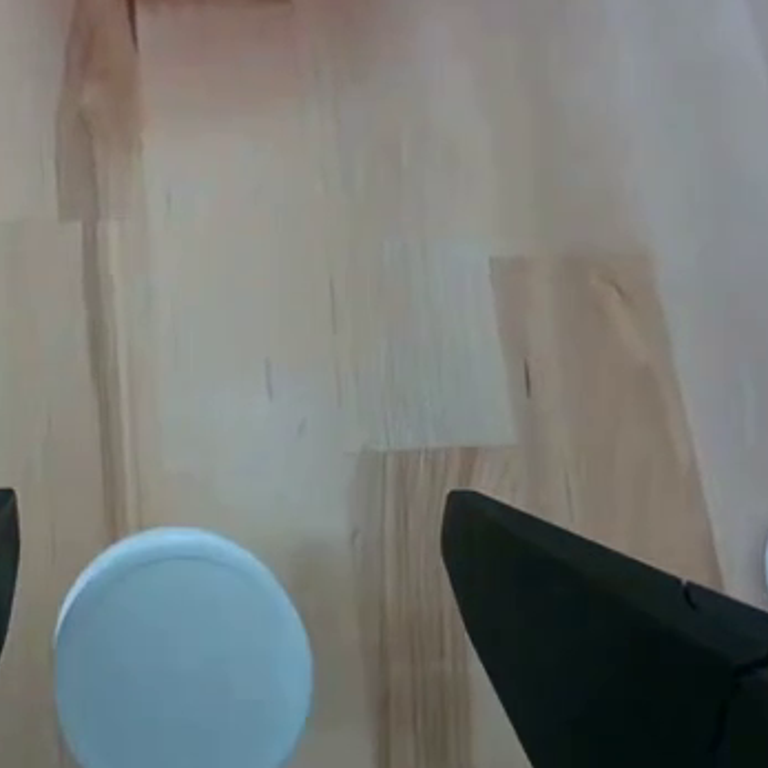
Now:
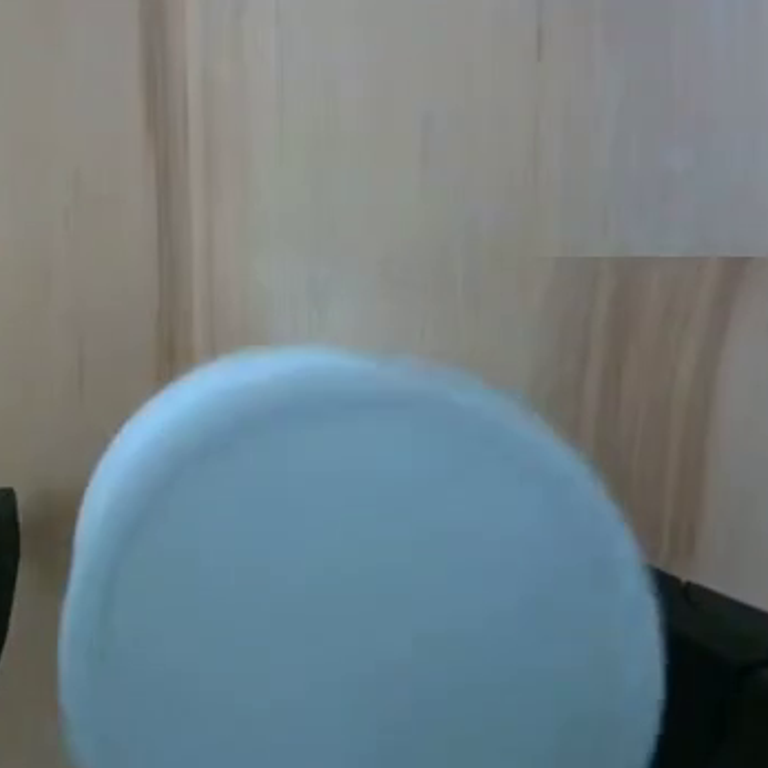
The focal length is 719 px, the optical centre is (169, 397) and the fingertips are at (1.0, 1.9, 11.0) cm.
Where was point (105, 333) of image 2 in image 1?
[68, 518]
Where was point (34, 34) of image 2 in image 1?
[19, 324]
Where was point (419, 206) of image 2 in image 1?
[268, 424]
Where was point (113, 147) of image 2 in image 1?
[71, 393]
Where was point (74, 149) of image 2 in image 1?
[46, 396]
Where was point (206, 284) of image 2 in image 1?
[135, 484]
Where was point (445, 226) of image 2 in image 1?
[286, 435]
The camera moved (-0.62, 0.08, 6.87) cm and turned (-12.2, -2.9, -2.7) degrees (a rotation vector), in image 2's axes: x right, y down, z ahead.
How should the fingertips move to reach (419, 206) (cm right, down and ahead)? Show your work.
In image 1: (268, 424)
Lens distortion: small
With the camera's turn undone = (268, 424) rotated by (12.2, 2.9, 2.7) degrees = (309, 275)
Parallax in x = 309 - 419 = -110 px
Pixels from centre = 309 - 169 = 140 px
Depth = (focal length * move right - pixels from centre * move ahead) / parallax = (719 * (-0.62) - 140 * 6.87) / (-110) = (-445.78 - 961.8) / (-110) = -1407.58 / (-110) = 12.8 cm
Right of the camera = (x - centre x) * depth / focal length = (419 - 169) * 12.8 / 719 = 4.5 cm
Down from the camera = (y - centre y) * depth / focal length = (206 - 397) * 12.8 / 719 = -3.4 cm
Offset = (right, down, depth) - fingertips = (4.5, -3.4, 12.8) - (1.0, 1.9, 11.0) = (3.5, -5.3, 1.8) cm
Between the fingers? no
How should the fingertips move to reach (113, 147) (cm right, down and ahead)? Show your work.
In image 1: (71, 393)
Lens distortion: small
With the camera's turn undone = (71, 393) rotated by (12.2, 2.9, 2.7) degrees = (110, 234)
Parallax in y = 234 - 147 = 87 px
Pixels from centre = 234 - 397 = -163 px
Depth = (focal length * move down - pixels from centre * move ahead) / parallax = (719 * 0.08 - (-163) * 6.87) / 87 = (57.52 - (-1119.81)) / 87 = 1177.33 / 87 = 13.5 cm
Right of the camera = (x - centre x) * depth / focal length = (113 - 169) * 13.5 / 719 = -1.1 cm
Down from the camera = (y - centre y) * depth / focal length = (147 - 397) * 13.5 / 719 = -4.7 cm
Offset = (right, down, depth) - fingertips = (-1.1, -4.7, 13.5) - (1.0, 1.9, 11.0) = (-2.1, -6.6, 2.5) cm
Between the fingers? no
